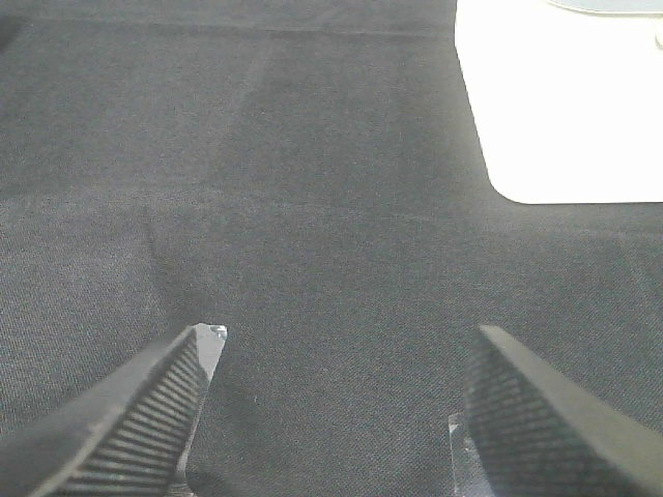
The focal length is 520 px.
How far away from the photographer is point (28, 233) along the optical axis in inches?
18.17

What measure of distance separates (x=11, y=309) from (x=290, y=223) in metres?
0.231

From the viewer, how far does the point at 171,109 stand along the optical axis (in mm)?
569

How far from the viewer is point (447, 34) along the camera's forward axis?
25.30 inches

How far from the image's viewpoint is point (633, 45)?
0.337m

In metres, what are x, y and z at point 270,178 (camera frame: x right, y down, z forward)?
(-0.058, -0.050, 0.495)

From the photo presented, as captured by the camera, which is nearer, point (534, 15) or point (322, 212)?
point (534, 15)

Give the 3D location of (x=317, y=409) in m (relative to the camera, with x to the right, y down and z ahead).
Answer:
(-0.010, 0.122, 0.354)

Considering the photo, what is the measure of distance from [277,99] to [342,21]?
0.177 metres

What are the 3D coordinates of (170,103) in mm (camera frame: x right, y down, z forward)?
(-178, -141, 576)

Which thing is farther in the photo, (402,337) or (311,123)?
(311,123)

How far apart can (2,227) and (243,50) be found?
0.333 m

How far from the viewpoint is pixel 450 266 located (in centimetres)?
42.4

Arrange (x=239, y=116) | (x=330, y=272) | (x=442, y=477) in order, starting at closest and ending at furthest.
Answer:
(x=442, y=477) → (x=330, y=272) → (x=239, y=116)

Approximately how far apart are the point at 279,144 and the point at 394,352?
9.88 inches

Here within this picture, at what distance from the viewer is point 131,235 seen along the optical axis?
45.6cm

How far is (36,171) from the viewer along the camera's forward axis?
0.513m

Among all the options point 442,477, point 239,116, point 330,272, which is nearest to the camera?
point 442,477

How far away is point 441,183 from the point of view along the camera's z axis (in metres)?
0.484

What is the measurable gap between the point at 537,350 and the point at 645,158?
7.07 inches

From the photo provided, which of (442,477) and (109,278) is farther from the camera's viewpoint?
(109,278)

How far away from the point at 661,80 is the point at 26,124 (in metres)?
0.588

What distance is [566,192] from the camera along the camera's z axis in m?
0.448
